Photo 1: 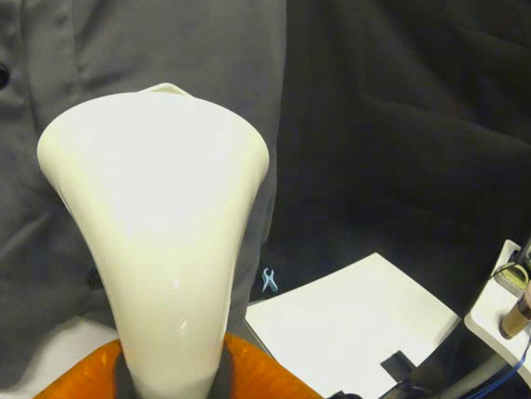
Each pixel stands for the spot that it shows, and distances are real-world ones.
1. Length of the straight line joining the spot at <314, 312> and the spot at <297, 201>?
Roughly 24.8 inches.
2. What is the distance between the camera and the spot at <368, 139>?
Close to 40.4 inches.
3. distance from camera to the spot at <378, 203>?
It's 41.9 inches away.
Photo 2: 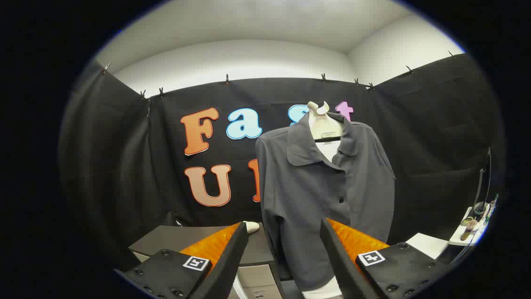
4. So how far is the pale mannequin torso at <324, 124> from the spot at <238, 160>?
Looks like 28.6 inches.
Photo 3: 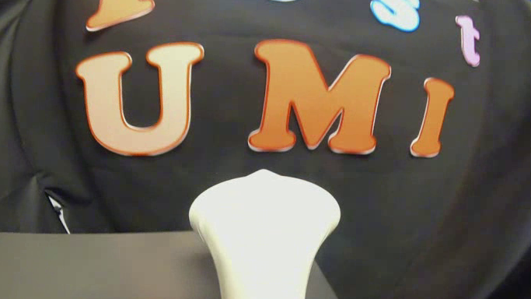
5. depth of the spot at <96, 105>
The spot at <96, 105> sits about 24.0 inches away.
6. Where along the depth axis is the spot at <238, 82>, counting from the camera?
Estimated at 25.0 inches.
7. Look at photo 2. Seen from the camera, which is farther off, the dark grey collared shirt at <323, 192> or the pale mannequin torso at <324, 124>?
the pale mannequin torso
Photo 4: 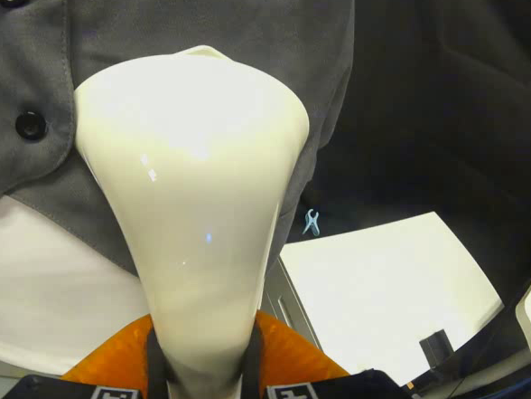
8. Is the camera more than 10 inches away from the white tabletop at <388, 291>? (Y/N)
Y
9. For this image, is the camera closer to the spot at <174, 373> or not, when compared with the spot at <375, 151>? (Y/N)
Y
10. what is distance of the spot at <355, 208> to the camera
I'd say 45.7 inches.
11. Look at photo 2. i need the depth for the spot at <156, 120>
About 41.7 inches from the camera.
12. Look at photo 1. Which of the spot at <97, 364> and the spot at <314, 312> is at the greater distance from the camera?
the spot at <314, 312>
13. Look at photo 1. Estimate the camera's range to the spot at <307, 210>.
I'd estimate 49.0 inches.
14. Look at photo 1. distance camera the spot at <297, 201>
Maybe 49.4 inches.
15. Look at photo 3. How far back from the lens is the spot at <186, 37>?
Close to 23.3 inches.
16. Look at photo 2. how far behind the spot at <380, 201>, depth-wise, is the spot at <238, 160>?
Roughly 27.0 inches.
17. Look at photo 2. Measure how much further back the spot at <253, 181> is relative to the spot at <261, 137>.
It's 22.9 inches deeper.
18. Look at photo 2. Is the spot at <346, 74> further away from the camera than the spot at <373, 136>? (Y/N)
Y
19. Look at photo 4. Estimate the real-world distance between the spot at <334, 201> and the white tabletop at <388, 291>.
Straight line: 28.4 inches.
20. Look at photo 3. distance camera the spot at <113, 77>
Estimated at 23.3 inches.
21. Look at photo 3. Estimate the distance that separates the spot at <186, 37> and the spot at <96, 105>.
The distance is about 12.8 inches.
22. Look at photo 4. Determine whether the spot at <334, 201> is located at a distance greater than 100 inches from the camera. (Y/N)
N
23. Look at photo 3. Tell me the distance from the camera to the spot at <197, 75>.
That's 24.4 inches.
